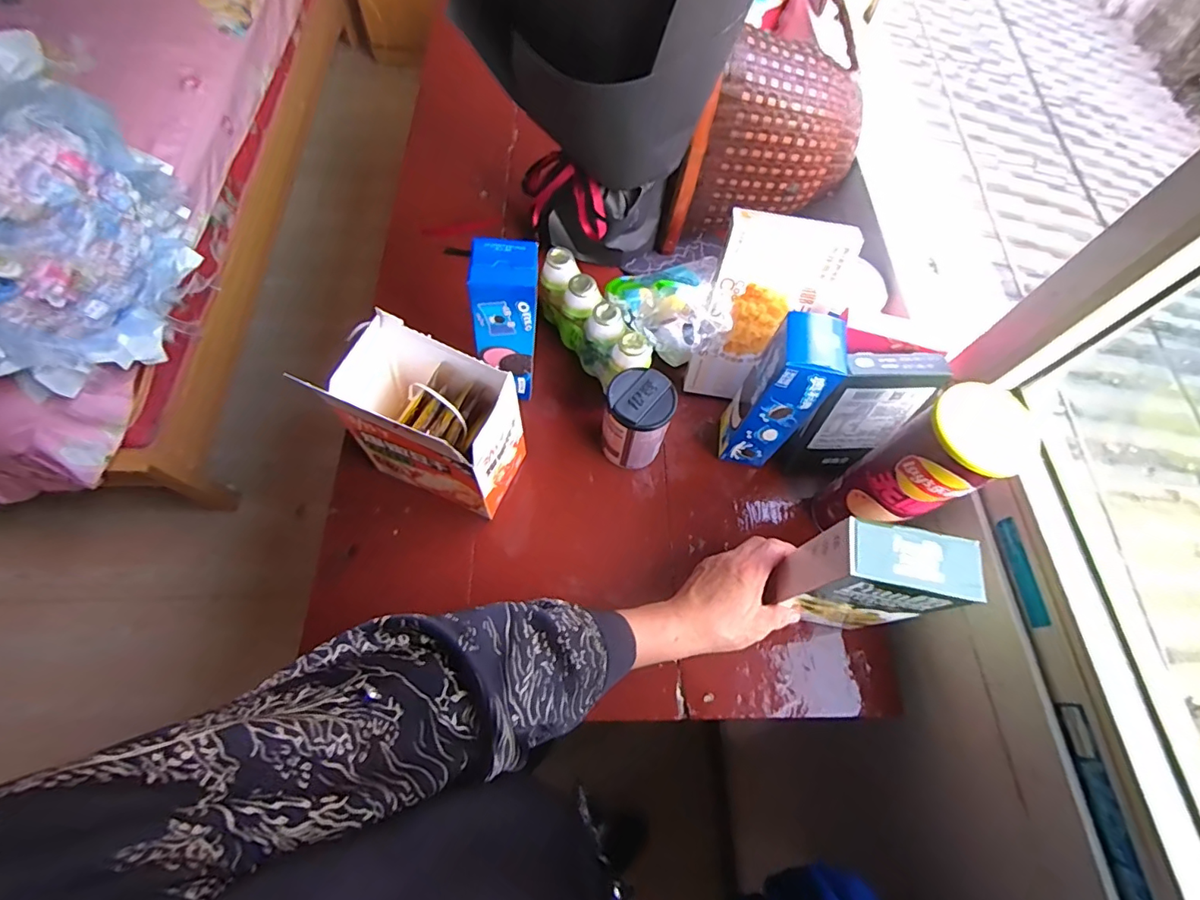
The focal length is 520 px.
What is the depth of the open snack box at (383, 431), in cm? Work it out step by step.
Endpoints: (283, 374), (508, 490)
True size ~ 23.0 cm
Size in the image = sqrt((508 - 283)**2 + (490 - 374)**2) = 253 px
Depth = focal length * true size / size in the image = 520 * 23.0 / 253 = 47.3 cm
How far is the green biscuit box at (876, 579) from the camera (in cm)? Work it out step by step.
Endpoints: (769, 579), (984, 579)
True size ~ 17.1 cm
Size in the image = 984 - 769 = 215 px
Depth = focal length * true size / size in the image = 520 * 17.1 / 215 = 41.4 cm
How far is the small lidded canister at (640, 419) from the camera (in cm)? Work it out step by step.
Endpoints: (640, 368), (640, 469)
True size ~ 10.1 cm
Size in the image = 469 - 368 = 101 px
Depth = focal length * true size / size in the image = 520 * 10.1 / 101 = 52.0 cm
